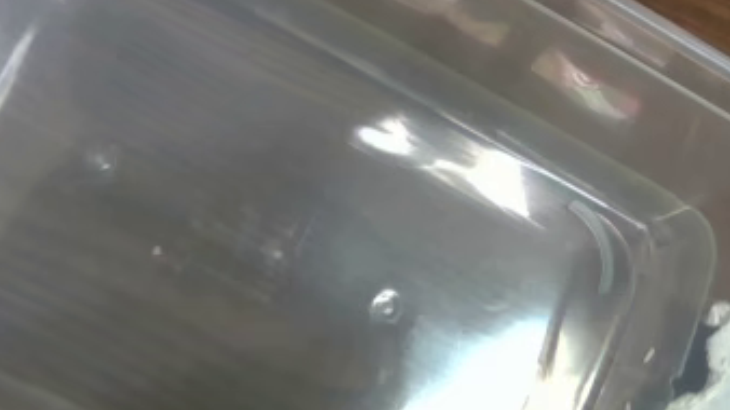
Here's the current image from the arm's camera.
**Question:** Would point (x=122, y=344) be more than 10cm from the camera in this shot? Yes or no?
**Answer:** yes

**Question:** Quick check: how far is point (x=368, y=372) from point (x=137, y=104)? Round it.
**Answer:** around 14cm

**Question:** How far is point (x=489, y=408) from where the picture was taken? Round it.
**Answer:** around 27cm

**Question:** How far is point (x=137, y=104) from me, looking through this camera? Round it.
**Answer:** around 28cm

**Question:** What's the distance from my viewpoint to point (x=9, y=311)? Round it.
**Answer:** around 26cm

**Question:** Tell me the distance from the viewpoint to point (x=299, y=281). Round it.
**Answer:** around 27cm

**Question:** Point (x=400, y=264) is how far from the camera? Round it.
**Answer:** around 27cm

**Question:** Report the depth value at point (x=368, y=372). Round it.
**Answer:** around 26cm

